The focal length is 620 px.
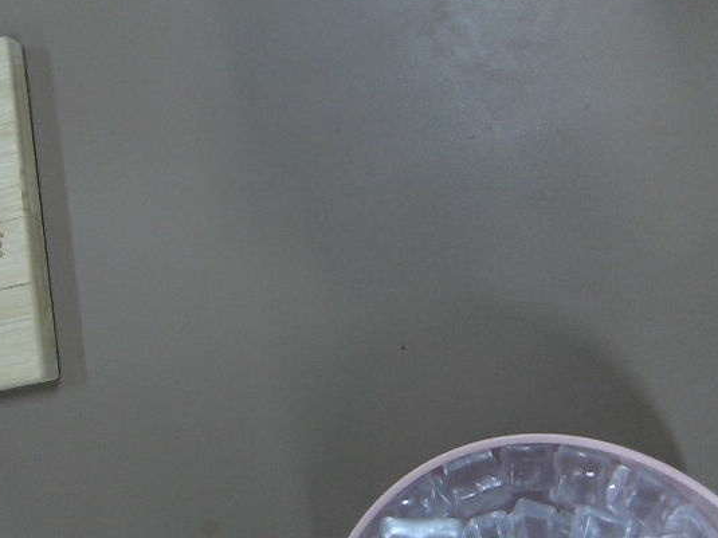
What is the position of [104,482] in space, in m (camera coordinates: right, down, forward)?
(-0.162, 0.136, 0.402)

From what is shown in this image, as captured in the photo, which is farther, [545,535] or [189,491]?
[189,491]

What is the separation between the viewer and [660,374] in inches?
13.04

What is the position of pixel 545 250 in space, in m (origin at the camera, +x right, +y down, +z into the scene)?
(0.106, -0.011, 0.350)

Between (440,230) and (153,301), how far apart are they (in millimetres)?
190

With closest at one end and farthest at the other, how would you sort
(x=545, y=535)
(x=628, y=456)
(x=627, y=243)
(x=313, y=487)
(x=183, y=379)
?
(x=628, y=456) < (x=545, y=535) < (x=627, y=243) < (x=313, y=487) < (x=183, y=379)

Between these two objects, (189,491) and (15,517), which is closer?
(189,491)

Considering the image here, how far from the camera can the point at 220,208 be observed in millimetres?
398

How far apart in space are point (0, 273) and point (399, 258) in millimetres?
266

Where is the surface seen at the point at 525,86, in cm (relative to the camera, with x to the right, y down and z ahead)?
(9.7, -10.7, 35.9)

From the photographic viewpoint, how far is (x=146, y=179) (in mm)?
412

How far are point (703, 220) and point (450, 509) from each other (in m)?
0.204

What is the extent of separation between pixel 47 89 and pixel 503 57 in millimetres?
315

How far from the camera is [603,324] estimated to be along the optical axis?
340 millimetres

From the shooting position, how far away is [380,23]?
1.255ft

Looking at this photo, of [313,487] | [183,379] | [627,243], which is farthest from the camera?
[183,379]

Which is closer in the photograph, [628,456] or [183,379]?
[628,456]

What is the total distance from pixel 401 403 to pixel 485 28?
0.228 meters

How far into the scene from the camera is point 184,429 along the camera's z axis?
392 mm

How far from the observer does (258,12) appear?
403mm

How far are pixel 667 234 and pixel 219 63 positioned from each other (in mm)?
294

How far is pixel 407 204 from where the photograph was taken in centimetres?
37.0

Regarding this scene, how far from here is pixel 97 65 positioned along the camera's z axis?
0.428 m
